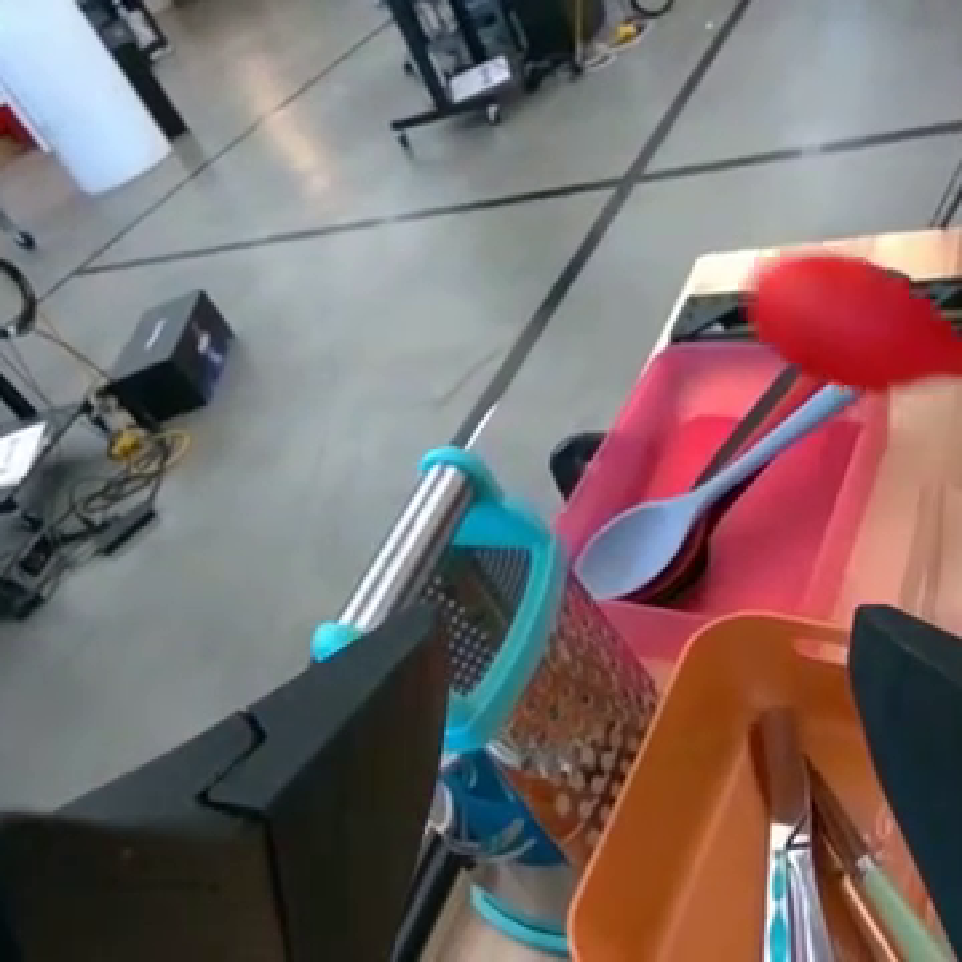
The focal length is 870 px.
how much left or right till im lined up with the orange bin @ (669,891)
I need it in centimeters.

Right by 3.7 cm.

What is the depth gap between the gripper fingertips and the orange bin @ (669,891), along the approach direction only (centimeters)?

24.7 cm.

